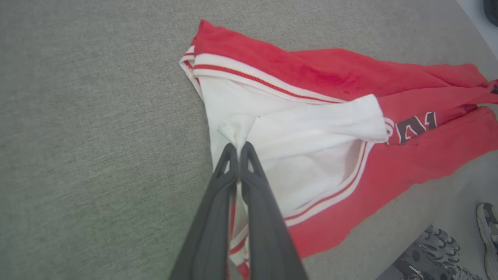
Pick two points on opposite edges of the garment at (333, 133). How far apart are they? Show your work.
Real size ≈ 20.1 cm
Edges: (314, 253), (347, 51)
Size in pixels = √((347 - 314)² + (253 - 51)²) = 205 px
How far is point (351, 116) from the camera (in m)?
0.16
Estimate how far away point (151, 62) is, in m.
0.16
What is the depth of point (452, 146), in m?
0.23
